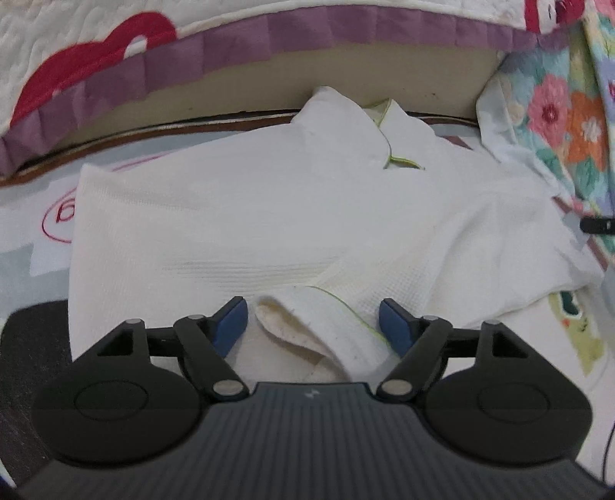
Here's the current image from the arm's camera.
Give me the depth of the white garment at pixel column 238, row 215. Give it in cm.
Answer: 20.5 cm, roughly.
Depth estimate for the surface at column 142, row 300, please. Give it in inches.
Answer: About 5.9 in from the camera.
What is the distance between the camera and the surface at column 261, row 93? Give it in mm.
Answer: 283 mm or so.
